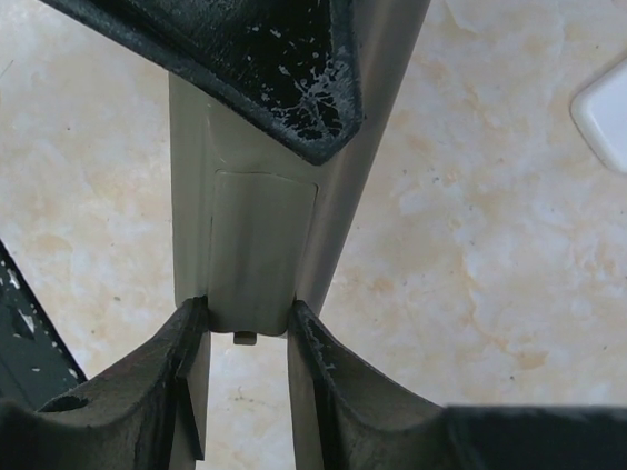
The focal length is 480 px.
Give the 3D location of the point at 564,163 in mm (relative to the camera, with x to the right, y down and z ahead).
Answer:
(147, -42, 301)

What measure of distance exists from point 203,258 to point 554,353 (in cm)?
28.1

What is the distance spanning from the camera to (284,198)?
12.4 cm

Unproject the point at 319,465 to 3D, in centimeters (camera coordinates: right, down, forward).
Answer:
(0.1, 3.6, 7.5)

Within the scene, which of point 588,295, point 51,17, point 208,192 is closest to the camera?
point 208,192

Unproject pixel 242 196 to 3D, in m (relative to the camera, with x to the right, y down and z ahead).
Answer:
(-0.018, -0.010, 0.122)

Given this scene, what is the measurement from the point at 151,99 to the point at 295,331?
0.688ft

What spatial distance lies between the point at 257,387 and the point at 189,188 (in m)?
0.232

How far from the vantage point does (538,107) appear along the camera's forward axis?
293 millimetres

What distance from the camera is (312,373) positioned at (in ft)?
0.290

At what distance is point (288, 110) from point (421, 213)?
0.756 feet

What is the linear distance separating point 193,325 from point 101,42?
225 millimetres

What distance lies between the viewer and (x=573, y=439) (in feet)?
0.112

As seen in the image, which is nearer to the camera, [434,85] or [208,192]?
[208,192]

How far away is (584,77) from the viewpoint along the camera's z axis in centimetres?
29.1

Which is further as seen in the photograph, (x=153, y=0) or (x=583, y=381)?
(x=583, y=381)

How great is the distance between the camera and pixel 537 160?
0.300 metres

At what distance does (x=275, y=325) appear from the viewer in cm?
14.0

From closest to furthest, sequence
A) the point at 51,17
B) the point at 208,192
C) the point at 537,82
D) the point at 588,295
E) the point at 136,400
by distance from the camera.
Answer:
1. the point at 136,400
2. the point at 208,192
3. the point at 51,17
4. the point at 537,82
5. the point at 588,295

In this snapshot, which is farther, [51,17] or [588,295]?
[588,295]

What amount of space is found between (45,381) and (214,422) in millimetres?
121

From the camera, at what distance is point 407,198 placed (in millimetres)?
300

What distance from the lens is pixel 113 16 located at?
69 mm
